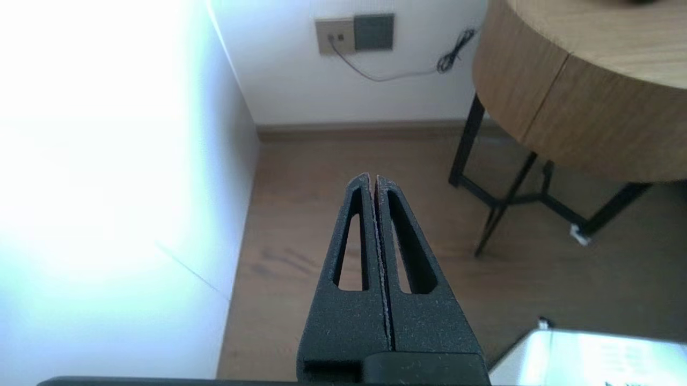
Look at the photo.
Depth of the wall socket at (349, 34) from the viewer? Reply in plain English. I'd say 0.766 m.
What's the camera's distance to the wood floor at (301, 214)? Reply in plain English. That's 1.012 m.
So how far is the wall socket at (349, 34) from the wood floor at (301, 214)? Reply in plain English. I get 0.498 m.
Point (422, 141) vs point (616, 57): is the first one nearer the camera? (yes/no) no
Between point (288, 313) and point (616, 57), what's the distance? Reply in plain English. Best guess: 0.827 m.
Please tell me the depth of point (288, 313) as seen from the camera. Reply in plain English. 0.903 m or so.
